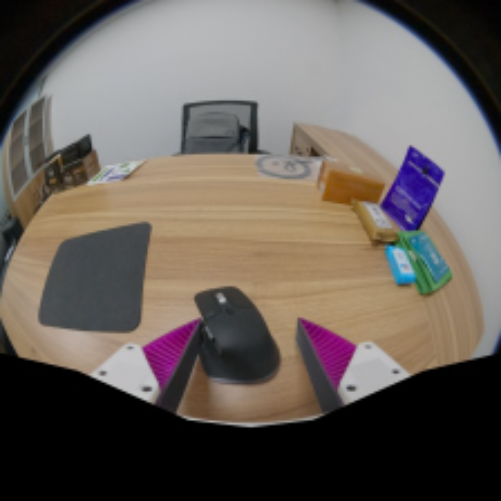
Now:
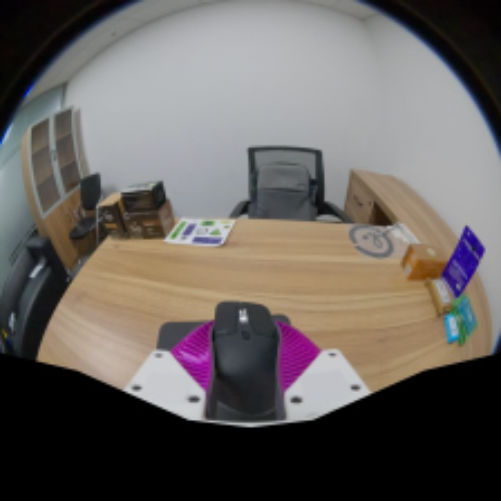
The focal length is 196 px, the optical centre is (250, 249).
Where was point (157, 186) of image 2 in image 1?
[84, 138]
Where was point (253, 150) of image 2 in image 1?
[188, 107]
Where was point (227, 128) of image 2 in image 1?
[174, 93]
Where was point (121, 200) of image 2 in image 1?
[60, 157]
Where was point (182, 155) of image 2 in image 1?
[132, 122]
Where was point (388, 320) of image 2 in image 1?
[278, 234]
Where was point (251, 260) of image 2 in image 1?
[143, 185]
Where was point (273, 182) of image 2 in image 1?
[202, 131]
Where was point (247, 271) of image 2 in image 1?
[135, 193]
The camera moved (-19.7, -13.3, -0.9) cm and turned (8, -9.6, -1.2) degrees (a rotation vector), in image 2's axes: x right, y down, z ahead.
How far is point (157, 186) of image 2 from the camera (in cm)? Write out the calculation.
Match in image 1: (84, 138)
Lens distortion: too large to triangulate
Depth by eye ~ 50.8 cm
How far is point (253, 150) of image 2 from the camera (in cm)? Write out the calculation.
Match in image 1: (188, 107)
Lens distortion: too large to triangulate
Depth by eye ~ 100.6 cm
